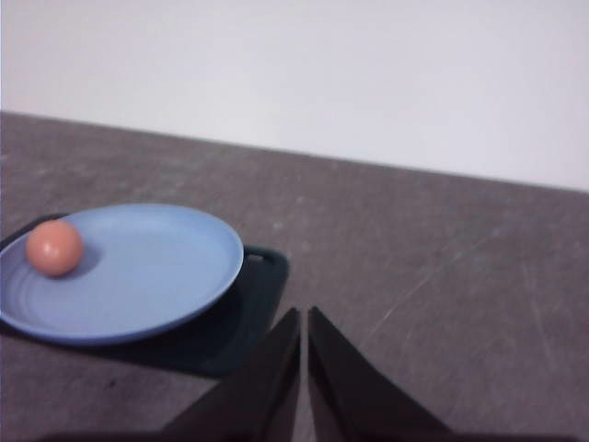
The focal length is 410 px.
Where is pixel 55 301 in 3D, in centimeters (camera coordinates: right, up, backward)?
(-19.7, -6.5, -33.5)

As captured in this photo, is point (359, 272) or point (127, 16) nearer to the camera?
point (359, 272)

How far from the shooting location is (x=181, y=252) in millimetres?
406

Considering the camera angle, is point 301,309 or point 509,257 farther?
point 509,257

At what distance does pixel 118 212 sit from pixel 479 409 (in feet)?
1.215

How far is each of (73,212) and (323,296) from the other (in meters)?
0.306

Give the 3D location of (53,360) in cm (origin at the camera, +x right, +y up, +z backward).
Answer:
(-17.4, -9.8, -29.2)

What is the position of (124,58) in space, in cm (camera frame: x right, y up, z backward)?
(-30.2, 27.4, -71.1)

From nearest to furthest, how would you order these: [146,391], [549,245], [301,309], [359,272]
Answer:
1. [146,391]
2. [301,309]
3. [359,272]
4. [549,245]

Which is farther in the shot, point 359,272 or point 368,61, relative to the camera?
point 368,61

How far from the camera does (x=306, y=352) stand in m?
0.305

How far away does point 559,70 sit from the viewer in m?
0.632

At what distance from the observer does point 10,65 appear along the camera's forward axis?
74.2 centimetres

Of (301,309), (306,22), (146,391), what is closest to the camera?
(146,391)

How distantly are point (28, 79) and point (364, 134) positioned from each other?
60.9 cm

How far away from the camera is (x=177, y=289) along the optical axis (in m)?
0.361

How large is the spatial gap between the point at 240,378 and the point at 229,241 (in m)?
0.320

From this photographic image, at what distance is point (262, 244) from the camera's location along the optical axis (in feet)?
1.498

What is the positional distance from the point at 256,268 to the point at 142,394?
160 millimetres

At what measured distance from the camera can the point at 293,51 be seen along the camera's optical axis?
67.1 cm

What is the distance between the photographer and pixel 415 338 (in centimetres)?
35.0

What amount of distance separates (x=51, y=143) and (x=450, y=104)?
2.083ft

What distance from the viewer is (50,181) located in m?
0.538
